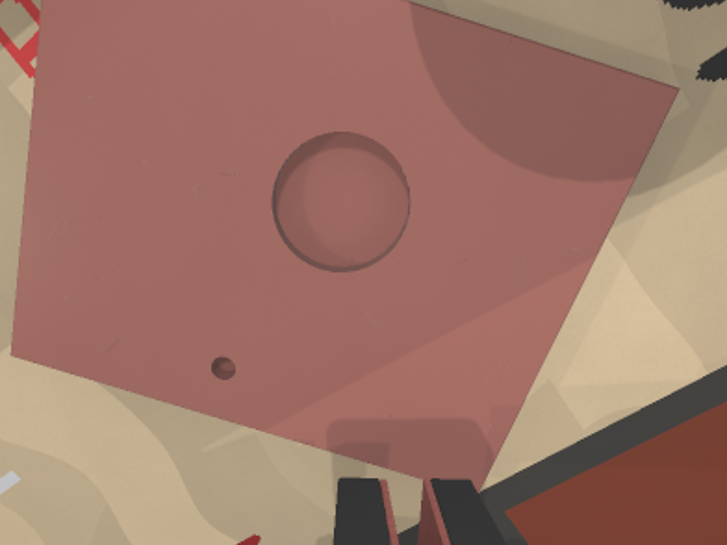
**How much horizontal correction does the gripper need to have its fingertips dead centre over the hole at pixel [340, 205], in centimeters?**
~6.2 cm

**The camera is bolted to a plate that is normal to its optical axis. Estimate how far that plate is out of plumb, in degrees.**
~75 degrees

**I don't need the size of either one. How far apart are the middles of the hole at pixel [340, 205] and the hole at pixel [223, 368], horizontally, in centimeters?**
~4.9 cm

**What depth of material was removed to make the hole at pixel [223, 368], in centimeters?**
~0.5 cm

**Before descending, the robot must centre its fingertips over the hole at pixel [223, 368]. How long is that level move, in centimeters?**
~4.8 cm

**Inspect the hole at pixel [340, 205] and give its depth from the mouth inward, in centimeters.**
~0.5 cm

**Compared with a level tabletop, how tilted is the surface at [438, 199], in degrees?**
~0 degrees

